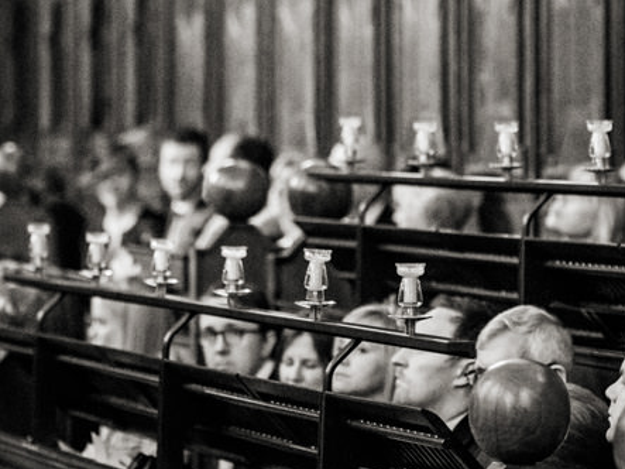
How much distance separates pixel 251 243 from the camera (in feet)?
23.0

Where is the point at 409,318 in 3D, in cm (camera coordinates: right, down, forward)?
(22, 19, 506)

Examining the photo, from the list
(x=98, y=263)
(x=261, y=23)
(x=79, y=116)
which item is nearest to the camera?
(x=98, y=263)

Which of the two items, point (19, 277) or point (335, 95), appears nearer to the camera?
point (19, 277)

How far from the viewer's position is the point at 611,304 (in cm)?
613

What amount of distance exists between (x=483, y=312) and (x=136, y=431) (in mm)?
947

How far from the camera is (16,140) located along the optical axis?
53.0ft

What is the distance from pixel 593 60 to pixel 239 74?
11.6ft

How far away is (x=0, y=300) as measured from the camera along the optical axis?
664 cm

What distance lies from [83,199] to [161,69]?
0.97 m

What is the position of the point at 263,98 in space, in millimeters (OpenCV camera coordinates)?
(-279, -770, 12790)

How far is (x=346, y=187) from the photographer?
25.5 feet

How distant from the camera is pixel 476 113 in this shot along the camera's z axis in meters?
10.9

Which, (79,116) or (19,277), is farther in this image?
(79,116)

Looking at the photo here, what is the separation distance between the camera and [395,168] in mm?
11467

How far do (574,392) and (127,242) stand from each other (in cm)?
461

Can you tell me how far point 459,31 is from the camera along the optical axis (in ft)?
36.1

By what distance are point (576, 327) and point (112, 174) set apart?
4.82 meters

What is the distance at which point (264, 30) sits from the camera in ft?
41.8

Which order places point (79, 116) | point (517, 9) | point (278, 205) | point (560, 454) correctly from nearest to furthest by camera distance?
point (560, 454), point (278, 205), point (517, 9), point (79, 116)

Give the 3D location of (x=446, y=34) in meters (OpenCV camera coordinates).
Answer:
(0.66, -0.98, 11.12)

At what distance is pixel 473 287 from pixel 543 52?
11.7 feet

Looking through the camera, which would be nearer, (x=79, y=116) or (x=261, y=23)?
(x=261, y=23)
